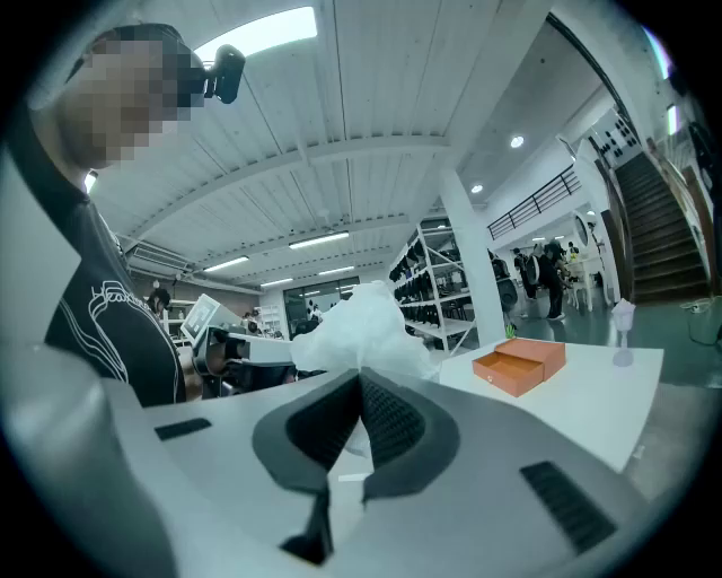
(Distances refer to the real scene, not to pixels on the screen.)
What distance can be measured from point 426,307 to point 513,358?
5.528ft

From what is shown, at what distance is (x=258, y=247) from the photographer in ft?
11.000

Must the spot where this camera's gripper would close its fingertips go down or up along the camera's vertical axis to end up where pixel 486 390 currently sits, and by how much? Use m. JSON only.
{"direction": "down", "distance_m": 0.282}

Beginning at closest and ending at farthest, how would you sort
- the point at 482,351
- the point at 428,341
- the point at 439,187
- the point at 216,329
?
the point at 216,329 → the point at 482,351 → the point at 439,187 → the point at 428,341

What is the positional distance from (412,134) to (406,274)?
6.904 ft

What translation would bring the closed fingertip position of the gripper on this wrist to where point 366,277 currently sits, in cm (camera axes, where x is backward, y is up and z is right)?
(-492.2, 30.8, 13.3)

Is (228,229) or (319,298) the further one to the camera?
(319,298)

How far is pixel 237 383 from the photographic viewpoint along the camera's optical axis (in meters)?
0.186

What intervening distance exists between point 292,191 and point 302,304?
341.6cm

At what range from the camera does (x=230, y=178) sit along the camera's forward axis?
1474mm

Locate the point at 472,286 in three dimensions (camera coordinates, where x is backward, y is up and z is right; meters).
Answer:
(-1.813, -0.006, 1.311)

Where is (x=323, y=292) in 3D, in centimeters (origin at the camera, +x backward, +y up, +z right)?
(-494.0, -21.5, -114.2)

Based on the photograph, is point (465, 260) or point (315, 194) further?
point (315, 194)

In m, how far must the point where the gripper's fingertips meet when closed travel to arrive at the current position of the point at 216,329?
0.197

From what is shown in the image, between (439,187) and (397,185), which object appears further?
(397,185)

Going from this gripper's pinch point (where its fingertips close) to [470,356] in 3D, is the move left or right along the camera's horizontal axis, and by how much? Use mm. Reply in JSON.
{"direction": "right", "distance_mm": 540}

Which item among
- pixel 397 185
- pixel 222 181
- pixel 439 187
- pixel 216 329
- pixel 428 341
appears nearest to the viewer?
pixel 216 329

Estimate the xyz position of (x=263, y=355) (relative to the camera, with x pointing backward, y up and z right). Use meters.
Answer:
(-0.183, -0.085, -0.121)

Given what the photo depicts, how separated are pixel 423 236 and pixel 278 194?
2.086 metres

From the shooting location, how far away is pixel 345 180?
216.2cm

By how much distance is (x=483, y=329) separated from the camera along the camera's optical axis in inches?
66.39

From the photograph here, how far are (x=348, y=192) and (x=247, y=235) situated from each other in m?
2.129

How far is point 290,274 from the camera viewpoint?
14.622 ft

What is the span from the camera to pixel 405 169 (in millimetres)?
2117

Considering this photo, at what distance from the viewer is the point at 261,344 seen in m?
0.185

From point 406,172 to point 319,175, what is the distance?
4.055ft

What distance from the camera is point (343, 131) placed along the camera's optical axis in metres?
1.400
